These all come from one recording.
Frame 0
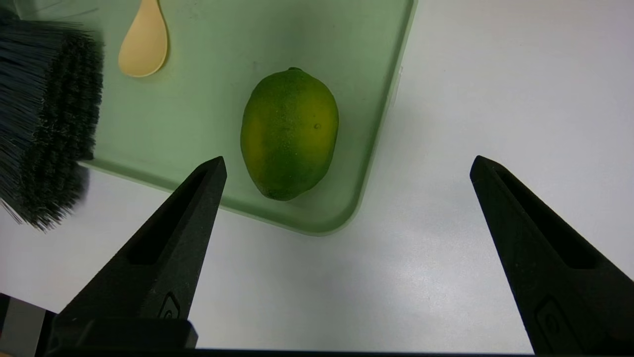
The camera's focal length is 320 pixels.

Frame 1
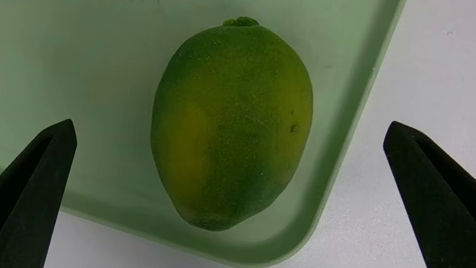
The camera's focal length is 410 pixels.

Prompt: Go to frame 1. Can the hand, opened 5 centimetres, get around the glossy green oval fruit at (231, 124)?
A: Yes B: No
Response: B

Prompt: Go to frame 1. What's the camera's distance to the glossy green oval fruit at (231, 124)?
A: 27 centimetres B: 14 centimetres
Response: B

